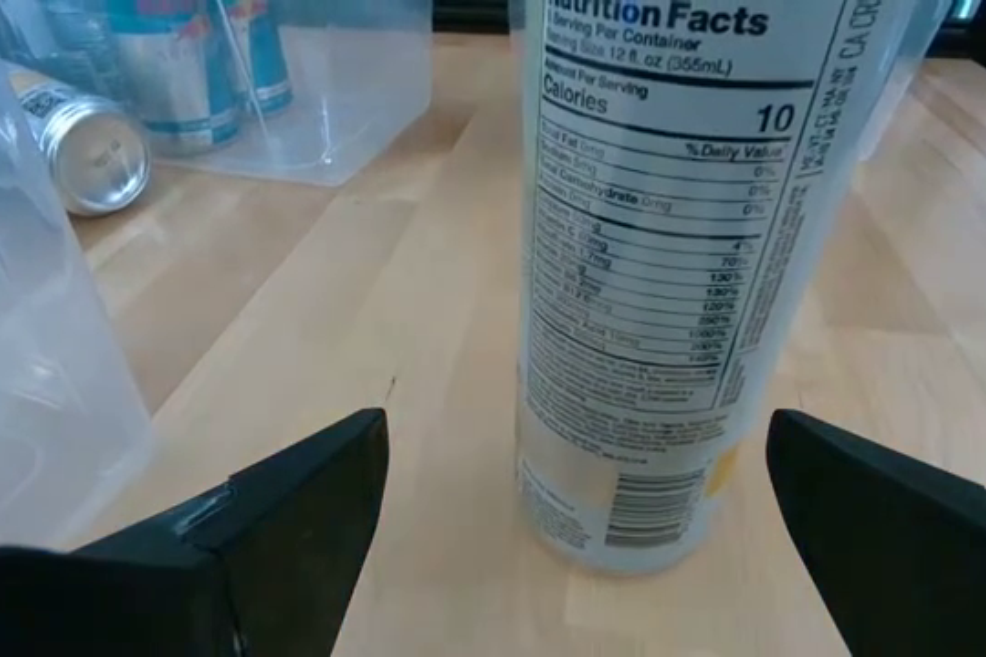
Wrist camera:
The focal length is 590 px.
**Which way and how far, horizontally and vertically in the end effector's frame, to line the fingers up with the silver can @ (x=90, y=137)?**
You'd move 0.209 metres left and 0.048 metres up.

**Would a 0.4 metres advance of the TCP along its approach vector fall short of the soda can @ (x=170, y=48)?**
no

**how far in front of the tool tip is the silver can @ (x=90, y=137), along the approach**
That'd be 0.196 metres.

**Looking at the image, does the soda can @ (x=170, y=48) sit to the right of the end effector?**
no

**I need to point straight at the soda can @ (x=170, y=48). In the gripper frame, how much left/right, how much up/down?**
Shift 0.185 metres left and 0.091 metres up.

